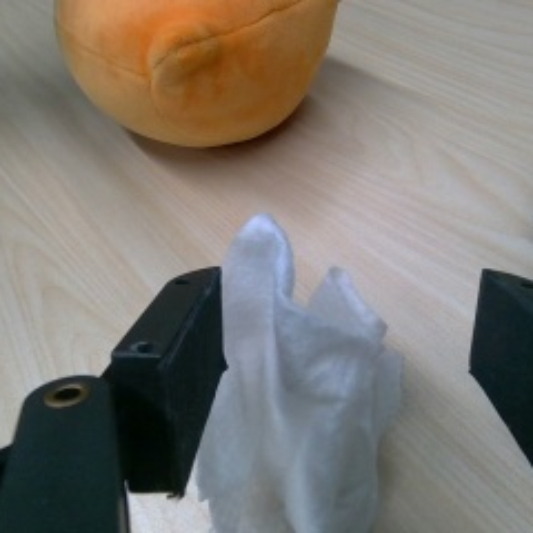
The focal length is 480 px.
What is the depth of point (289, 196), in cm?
23.9
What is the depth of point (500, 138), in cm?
23.9
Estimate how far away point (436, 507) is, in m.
0.14
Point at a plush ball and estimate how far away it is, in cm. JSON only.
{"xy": [196, 69], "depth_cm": 20.4}
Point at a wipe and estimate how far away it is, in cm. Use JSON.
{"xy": [307, 400], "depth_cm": 11.1}
